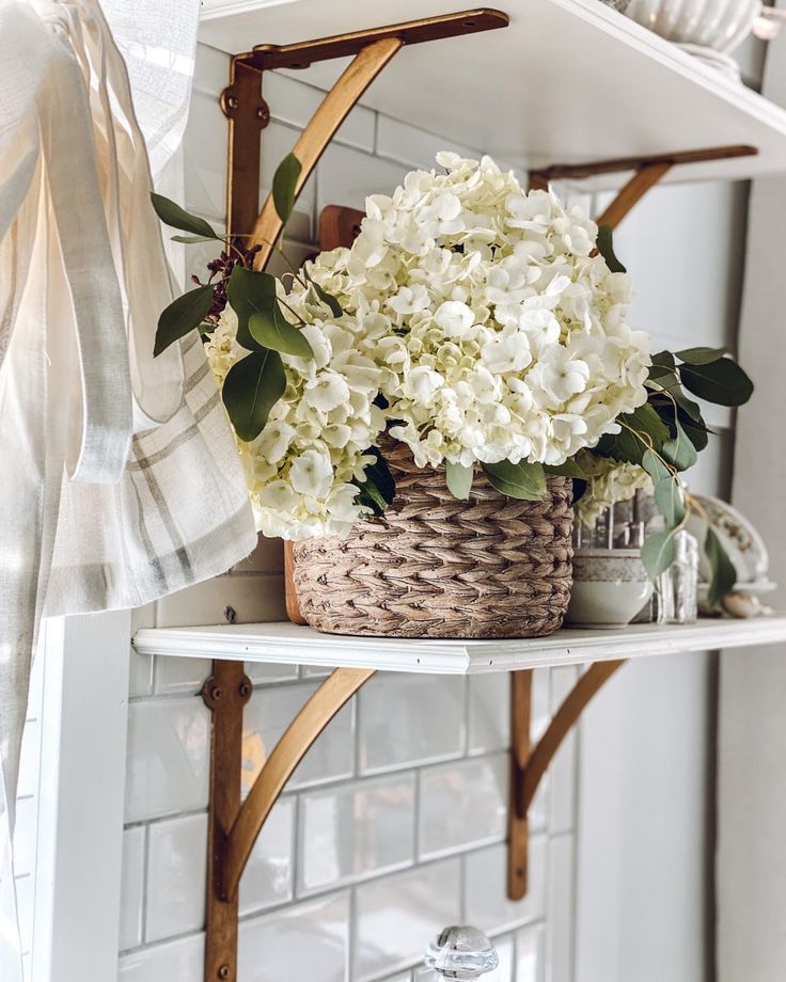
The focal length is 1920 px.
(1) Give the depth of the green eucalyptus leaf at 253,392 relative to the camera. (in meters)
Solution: Roughly 1.314 m
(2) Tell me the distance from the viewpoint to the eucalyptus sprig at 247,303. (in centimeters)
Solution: Roughly 131.6 cm
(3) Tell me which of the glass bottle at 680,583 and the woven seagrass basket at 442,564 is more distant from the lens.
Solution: The glass bottle
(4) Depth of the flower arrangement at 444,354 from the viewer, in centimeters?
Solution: Roughly 134.3 cm
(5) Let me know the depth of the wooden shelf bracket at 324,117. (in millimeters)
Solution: Roughly 1531 mm
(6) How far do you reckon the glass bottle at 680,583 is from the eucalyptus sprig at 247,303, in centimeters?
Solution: Roughly 60.3 cm
